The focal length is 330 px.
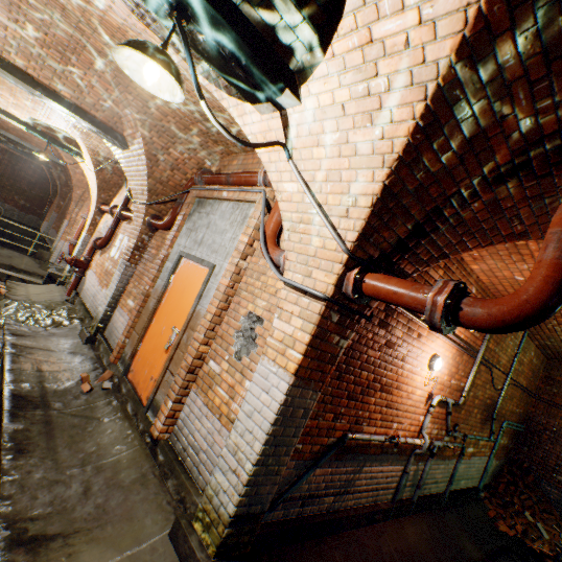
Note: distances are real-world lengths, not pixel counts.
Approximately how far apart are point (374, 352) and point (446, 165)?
7.62ft

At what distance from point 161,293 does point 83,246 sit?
22.9 feet

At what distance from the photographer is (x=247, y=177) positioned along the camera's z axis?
186 inches

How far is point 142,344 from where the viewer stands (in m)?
5.42

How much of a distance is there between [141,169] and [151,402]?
435 centimetres

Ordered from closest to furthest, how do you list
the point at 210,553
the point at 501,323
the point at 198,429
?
1. the point at 501,323
2. the point at 210,553
3. the point at 198,429

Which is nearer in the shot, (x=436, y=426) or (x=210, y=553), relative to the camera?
(x=210, y=553)

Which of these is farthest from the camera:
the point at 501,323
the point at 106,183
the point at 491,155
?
the point at 106,183

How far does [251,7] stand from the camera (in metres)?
2.16

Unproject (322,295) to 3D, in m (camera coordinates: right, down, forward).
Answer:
(0.34, 0.12, 2.78)

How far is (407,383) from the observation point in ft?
15.3

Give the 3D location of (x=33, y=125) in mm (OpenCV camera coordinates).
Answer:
(-6825, -4294, 9282)

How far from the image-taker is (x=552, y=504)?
8673 mm

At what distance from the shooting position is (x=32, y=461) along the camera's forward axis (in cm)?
367

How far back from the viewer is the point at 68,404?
191 inches

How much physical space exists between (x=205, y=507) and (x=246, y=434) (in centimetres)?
78

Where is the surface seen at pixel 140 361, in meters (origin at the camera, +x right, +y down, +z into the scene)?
(-2.19, 1.26, 5.25)

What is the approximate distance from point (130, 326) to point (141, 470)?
2.59 meters

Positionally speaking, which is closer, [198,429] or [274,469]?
[274,469]

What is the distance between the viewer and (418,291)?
7.76ft

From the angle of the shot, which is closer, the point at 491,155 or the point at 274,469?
the point at 491,155

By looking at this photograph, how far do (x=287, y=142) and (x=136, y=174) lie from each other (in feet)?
16.3

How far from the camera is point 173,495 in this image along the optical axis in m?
3.55
